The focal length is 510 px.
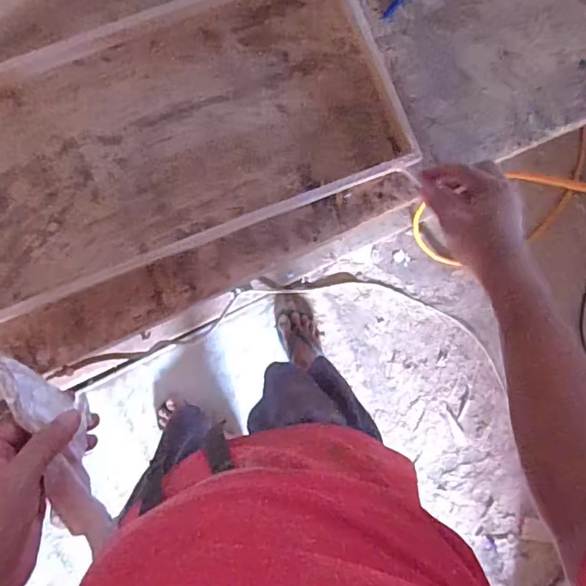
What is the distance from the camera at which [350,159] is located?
1.839ft

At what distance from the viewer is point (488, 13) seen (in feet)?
1.90

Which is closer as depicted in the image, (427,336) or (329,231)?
(329,231)

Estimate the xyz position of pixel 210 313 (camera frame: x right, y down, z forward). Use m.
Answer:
(-0.207, 0.052, 1.306)

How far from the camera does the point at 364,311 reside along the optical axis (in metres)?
1.37

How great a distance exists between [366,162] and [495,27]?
0.23m

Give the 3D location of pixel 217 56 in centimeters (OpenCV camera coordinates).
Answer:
(-8.0, -25.3, 54.0)

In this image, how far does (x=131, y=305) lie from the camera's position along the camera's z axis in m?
0.53

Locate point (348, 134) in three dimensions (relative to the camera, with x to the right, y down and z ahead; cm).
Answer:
(6.2, -17.6, 55.9)

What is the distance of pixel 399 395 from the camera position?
4.537 feet

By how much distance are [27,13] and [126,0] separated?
0.322 ft

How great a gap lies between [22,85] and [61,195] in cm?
11.6

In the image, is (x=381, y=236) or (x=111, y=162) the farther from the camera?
(x=381, y=236)

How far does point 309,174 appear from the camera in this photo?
0.56 meters

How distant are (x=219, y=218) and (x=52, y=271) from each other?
0.17 m

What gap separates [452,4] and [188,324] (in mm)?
935

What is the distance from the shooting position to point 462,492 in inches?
54.66

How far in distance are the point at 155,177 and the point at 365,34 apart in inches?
10.92

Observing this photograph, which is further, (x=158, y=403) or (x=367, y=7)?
(x=158, y=403)

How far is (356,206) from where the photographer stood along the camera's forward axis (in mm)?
575

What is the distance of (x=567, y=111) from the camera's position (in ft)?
1.97
